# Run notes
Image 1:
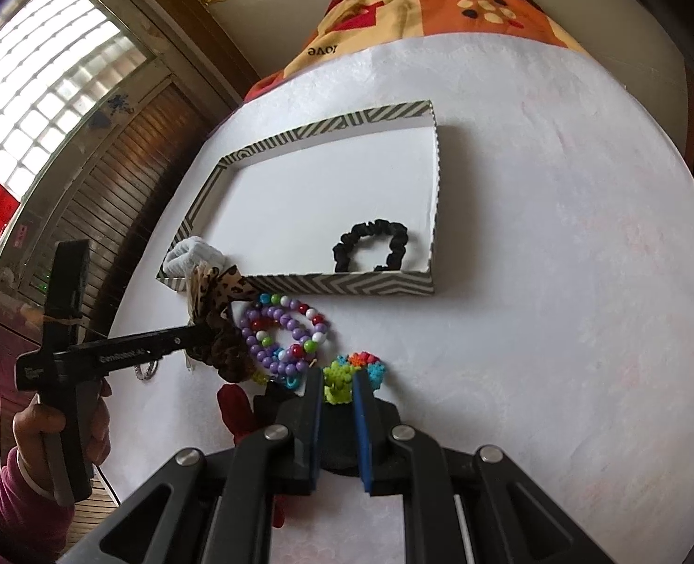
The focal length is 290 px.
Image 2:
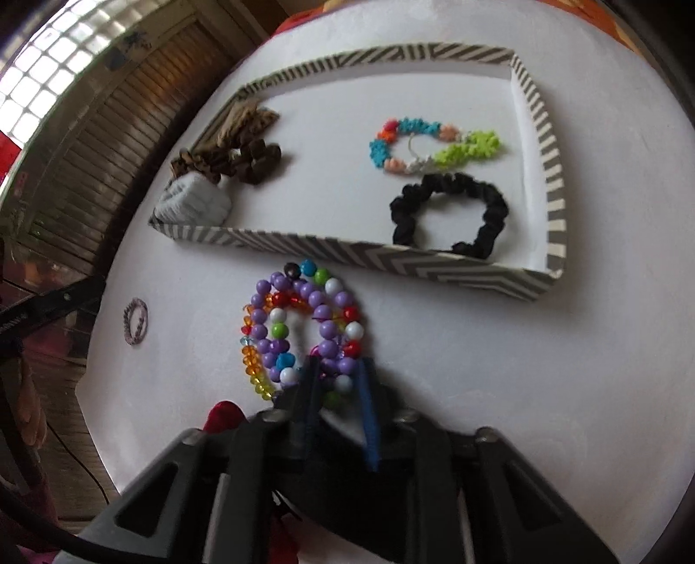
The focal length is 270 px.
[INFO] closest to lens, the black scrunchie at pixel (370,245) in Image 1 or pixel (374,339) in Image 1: Pixel (374,339) in Image 1.
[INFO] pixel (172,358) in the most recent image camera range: 19.8 cm.
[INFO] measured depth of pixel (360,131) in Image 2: 18.5 cm.
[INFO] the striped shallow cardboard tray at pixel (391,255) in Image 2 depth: 11.5 cm.
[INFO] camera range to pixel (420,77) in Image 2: 18.2 cm.
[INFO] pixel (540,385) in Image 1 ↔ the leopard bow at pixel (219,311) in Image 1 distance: 26.2 cm.
